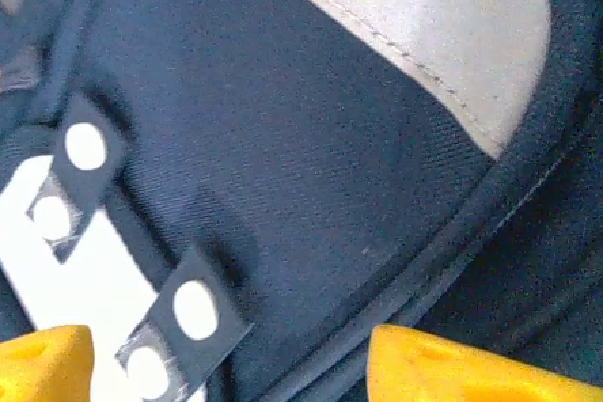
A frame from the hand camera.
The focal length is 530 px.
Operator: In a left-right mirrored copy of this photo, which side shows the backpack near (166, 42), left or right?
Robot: right
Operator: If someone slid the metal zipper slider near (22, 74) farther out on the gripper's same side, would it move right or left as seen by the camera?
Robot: left
